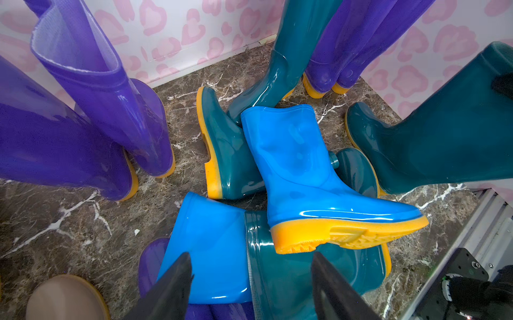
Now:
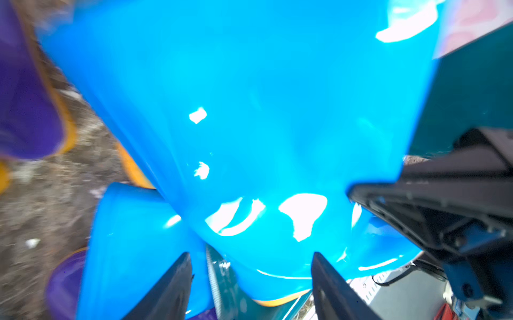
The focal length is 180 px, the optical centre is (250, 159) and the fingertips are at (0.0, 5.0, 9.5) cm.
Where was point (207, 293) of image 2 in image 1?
[245, 279]
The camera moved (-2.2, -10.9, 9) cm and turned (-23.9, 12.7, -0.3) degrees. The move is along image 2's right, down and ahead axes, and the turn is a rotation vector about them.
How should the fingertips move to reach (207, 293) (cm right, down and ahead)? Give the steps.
Match in image 1: (245, 279)
Lens distortion: small
Without the rotation = (245, 279) rotated by (23.9, -12.7, 0.3) degrees = (207, 192)
Disparity in y = 192 - 293 = -101 px
Pixels from centre = 192 - 159 = 33 px
Depth = (focal length * move down - pixels from centre * move ahead) / disparity = (180 * (-10.9) - 33 * 9) / (-101) = (-1962 - 297) / (-101) = -2259 / (-101) = 22.4 cm
Right of the camera ~ -5.4 cm
Down from the camera ~ 15.7 cm
From the fingertips = (right, down, depth) - fingertips = (-5.4, 15.7, 22.4) - (0.0, 5.0, 9.5) = (-5.4, 10.7, 12.9) cm
Between the fingers? no
